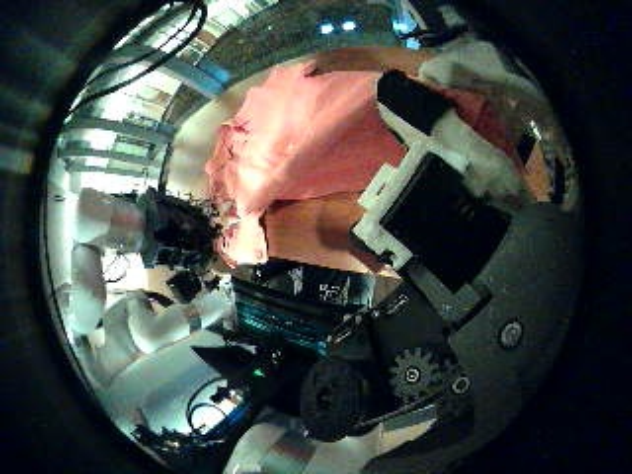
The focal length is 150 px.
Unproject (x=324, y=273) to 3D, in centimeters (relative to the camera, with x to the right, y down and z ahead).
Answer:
(7.0, 19.6, 70.5)

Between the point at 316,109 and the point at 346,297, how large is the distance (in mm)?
719

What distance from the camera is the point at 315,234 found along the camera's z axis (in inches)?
10.71

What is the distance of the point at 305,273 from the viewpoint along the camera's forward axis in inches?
29.40

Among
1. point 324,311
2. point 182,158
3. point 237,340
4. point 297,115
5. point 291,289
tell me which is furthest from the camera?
point 291,289

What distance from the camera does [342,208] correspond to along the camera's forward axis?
253 millimetres

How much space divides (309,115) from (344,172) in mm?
151

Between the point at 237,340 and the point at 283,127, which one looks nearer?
the point at 283,127

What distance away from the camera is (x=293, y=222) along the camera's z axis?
289 mm

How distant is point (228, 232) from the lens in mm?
351

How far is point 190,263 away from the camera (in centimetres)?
22.3

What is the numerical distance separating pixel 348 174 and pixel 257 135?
236 millimetres

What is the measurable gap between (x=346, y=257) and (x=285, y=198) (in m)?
0.165

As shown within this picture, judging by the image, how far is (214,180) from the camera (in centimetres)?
35.6

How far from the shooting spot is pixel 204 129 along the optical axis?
43.8 centimetres

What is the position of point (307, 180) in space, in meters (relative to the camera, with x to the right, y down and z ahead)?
(-0.006, -0.098, 0.268)

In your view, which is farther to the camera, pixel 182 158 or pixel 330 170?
pixel 182 158

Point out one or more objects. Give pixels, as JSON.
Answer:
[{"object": "garment", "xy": [326, 129]}]
